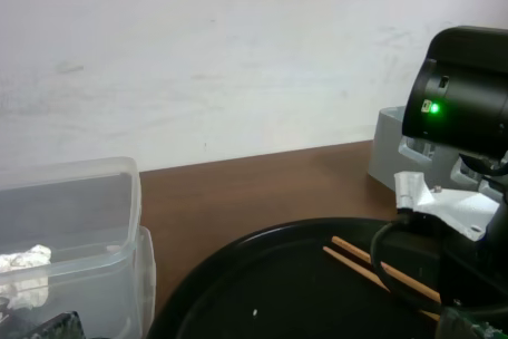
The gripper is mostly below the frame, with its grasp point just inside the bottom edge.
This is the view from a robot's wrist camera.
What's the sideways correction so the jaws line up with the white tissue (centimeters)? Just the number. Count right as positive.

-15.2

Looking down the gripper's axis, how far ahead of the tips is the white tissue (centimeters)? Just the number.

10.8

